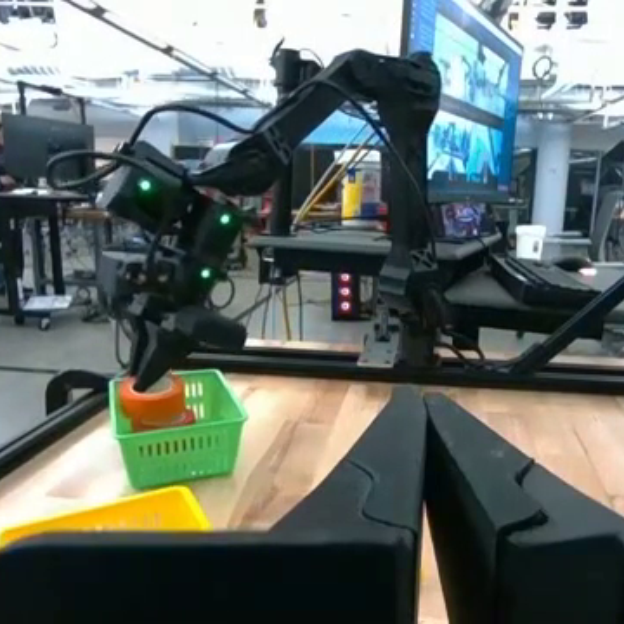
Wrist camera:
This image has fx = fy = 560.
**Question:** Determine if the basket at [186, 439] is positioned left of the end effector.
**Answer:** yes

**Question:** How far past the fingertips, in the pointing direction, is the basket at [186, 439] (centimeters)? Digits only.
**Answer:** 30.9

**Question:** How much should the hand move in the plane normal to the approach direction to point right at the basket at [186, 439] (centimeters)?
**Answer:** 16.6 left, 20.1 down

